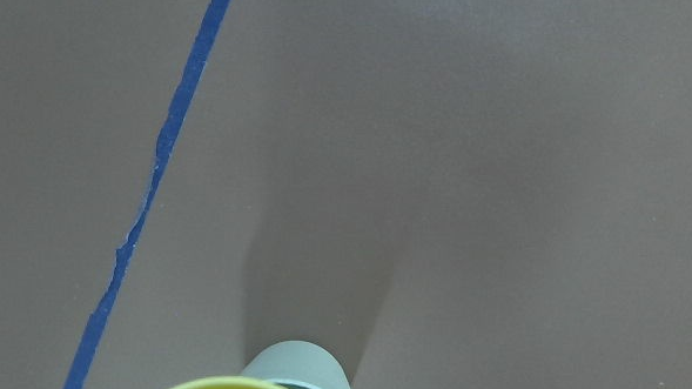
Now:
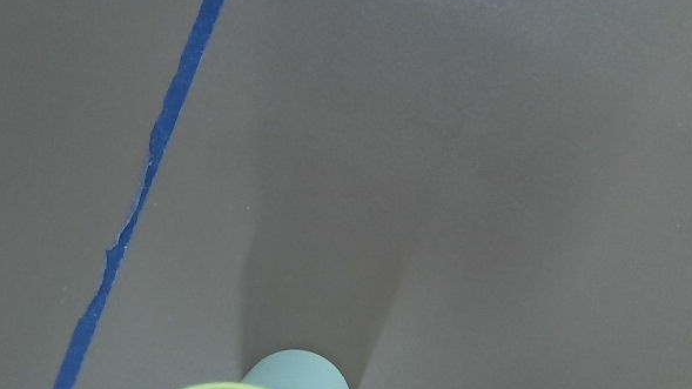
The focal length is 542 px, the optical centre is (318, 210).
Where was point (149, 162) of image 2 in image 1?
[156, 166]
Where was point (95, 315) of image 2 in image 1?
[106, 310]
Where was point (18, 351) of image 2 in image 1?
[33, 346]
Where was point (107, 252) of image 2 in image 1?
[117, 250]
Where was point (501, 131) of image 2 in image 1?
[484, 132]
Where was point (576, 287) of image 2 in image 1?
[559, 278]
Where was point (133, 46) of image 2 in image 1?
[140, 58]
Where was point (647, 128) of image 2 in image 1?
[622, 127]
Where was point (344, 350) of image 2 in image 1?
[341, 341]
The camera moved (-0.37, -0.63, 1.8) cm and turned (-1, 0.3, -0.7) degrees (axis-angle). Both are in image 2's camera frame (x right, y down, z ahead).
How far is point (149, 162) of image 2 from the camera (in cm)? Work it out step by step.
Same point in image 1: (156, 166)
Lens distortion: small
Without the rotation = (156, 166) rotated by (1, -0.3, 0.7) degrees = (153, 154)
Shift in y = 154 - 162 = -8 px, too small to triangulate
Depth ≈ 27.7 cm
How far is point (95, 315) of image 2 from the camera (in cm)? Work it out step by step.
Same point in image 1: (106, 310)
Lens distortion: small
Without the rotation = (106, 310) rotated by (1, -0.3, 0.7) degrees = (102, 298)
Shift in y = 298 - 315 = -17 px
Pixels from centre = 298 - 210 = 88 px
Depth = (focal length * move down - pixels from centre * move ahead) / shift = (542 * (-0.63) - 88 * 1.8) / (-17) = (-341.46 - 158.4) / (-17) = -499.86 / (-17) = 29.4 cm
